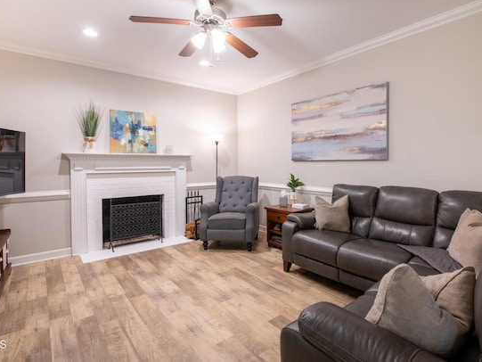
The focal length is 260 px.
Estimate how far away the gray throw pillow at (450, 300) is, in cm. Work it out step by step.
Opposite edges: (423, 276), (455, 350)
Actual size ≈ 30.4 cm
Apparent size = √((455 − 423)² + (350 − 276)²) = 81 px
Depth = focal length × actual size / apparent size = 260 × 30.4 / 81 = 97.6 cm
